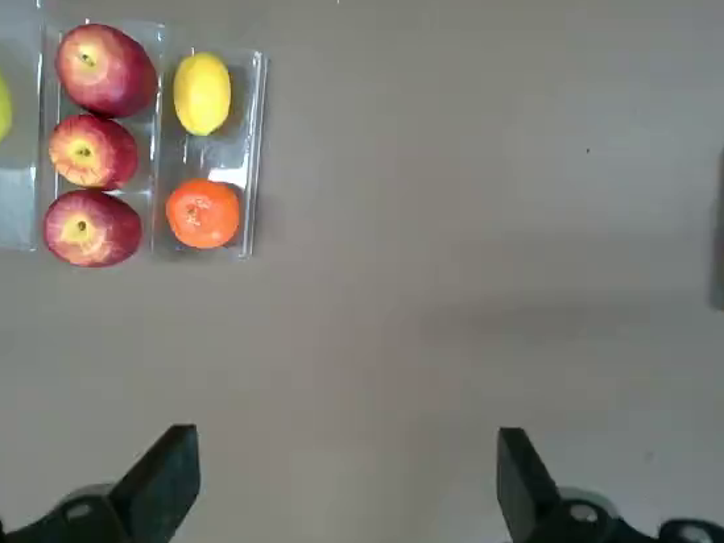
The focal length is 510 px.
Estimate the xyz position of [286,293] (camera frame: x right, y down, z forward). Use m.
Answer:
(-0.091, 0.026, 0.629)

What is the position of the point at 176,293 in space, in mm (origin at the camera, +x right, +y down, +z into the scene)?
(-227, 27, 633)

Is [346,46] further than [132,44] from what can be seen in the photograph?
Yes

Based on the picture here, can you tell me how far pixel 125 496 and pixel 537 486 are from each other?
0.285ft

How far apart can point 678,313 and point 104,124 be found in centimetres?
67.8

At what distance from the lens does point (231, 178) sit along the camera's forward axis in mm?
606

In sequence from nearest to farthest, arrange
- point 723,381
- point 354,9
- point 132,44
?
point 132,44 → point 354,9 → point 723,381

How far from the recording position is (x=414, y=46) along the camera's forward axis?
585 mm

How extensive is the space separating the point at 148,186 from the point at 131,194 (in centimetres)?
2.3

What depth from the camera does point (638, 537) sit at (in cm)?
9.6

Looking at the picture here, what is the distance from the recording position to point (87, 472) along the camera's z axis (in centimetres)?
67.0

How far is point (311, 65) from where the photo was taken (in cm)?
59.1

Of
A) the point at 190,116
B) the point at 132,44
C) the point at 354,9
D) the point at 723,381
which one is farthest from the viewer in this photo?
the point at 723,381

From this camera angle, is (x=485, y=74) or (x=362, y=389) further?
(x=362, y=389)

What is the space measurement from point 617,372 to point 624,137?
288 millimetres

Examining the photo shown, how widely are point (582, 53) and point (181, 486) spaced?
0.623 meters

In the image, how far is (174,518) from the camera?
12.4cm

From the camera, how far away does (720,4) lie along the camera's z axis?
56.8cm

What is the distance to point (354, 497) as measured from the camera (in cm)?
66.4

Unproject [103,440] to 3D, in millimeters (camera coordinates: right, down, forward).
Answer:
(-331, 218, 663)

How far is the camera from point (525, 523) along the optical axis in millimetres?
110

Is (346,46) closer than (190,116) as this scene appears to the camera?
No

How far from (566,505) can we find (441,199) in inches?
20.85
